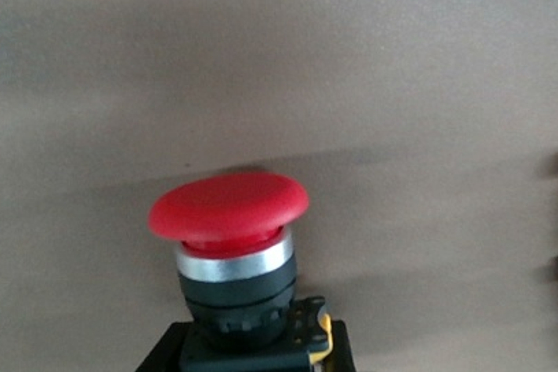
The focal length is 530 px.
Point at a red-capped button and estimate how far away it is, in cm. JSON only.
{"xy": [229, 214], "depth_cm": 11.6}
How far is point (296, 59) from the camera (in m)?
0.14
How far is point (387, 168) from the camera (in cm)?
15.0
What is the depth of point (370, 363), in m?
0.17
